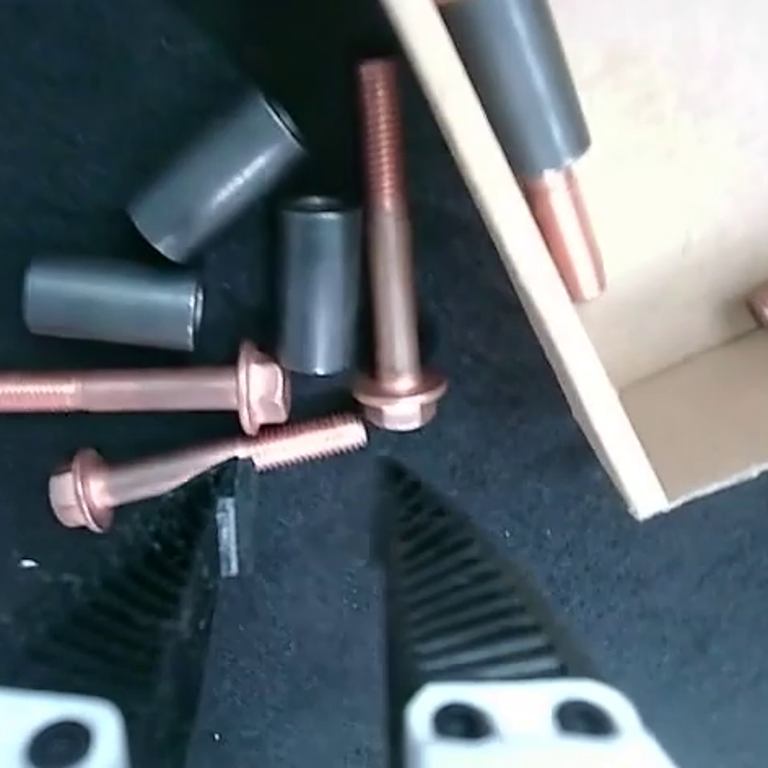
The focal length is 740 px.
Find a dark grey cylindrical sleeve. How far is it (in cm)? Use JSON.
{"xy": [104, 300], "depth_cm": 15.4}
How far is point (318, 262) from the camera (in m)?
0.156
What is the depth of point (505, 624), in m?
0.090
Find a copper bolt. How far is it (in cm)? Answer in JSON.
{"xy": [90, 487], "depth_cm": 17.9}
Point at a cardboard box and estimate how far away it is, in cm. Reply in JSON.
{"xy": [690, 401], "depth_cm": 16.6}
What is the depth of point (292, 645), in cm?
22.0
